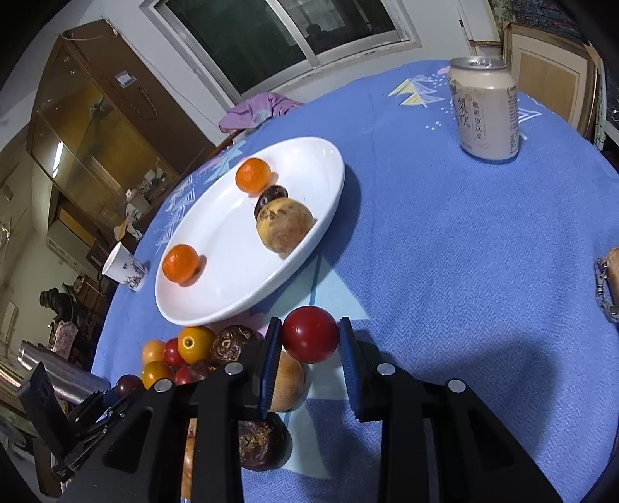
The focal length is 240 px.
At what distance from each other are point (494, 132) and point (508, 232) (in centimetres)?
8.9

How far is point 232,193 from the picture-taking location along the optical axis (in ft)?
1.064

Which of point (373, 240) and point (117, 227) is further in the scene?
point (117, 227)

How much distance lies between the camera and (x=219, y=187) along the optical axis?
0.327 meters

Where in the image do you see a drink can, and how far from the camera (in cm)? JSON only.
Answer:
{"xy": [486, 112], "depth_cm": 12.0}

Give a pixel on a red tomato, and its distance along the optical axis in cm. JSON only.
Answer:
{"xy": [310, 339], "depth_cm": 11.3}

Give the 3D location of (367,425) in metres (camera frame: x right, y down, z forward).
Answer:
(0.031, 0.088, 0.106)

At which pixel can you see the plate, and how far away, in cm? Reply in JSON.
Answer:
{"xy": [217, 248], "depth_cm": 27.0}

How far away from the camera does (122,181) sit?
1375 millimetres

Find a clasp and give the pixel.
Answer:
(606, 283)

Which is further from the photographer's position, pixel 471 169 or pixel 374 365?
pixel 471 169

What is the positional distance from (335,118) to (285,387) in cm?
38.5

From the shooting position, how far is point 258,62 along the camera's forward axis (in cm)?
101.0

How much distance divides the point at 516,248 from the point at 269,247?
0.584ft

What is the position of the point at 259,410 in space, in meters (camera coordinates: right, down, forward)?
(-0.017, 0.046, 0.064)

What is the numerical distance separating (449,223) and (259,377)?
0.509ft

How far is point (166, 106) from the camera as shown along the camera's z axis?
3.177 feet

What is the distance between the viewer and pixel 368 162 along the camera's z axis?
233 millimetres

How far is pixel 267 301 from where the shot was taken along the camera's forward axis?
0.191 metres

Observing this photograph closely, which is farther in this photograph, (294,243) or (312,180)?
(312,180)

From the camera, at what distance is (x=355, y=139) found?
272 mm
